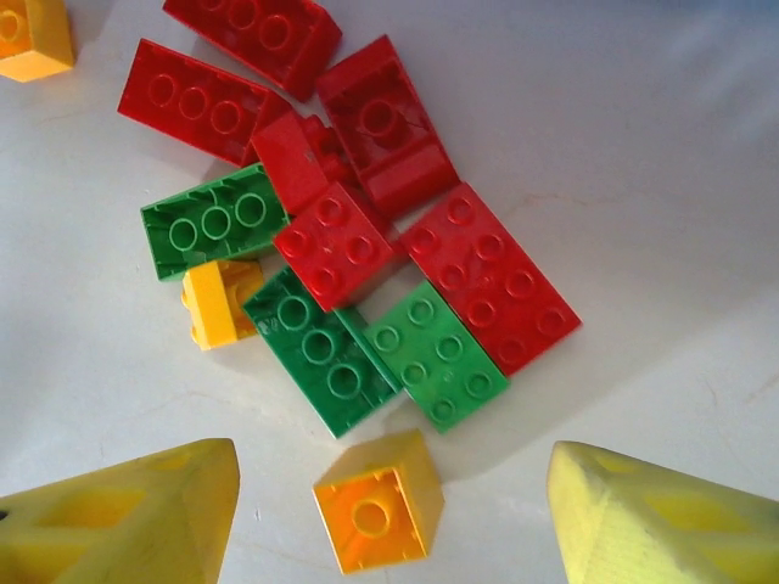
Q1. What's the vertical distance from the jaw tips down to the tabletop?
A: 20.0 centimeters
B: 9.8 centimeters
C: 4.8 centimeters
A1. B

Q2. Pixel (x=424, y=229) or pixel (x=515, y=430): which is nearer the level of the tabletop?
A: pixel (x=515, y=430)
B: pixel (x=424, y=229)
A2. A

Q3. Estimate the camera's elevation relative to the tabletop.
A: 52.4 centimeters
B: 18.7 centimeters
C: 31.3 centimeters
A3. B

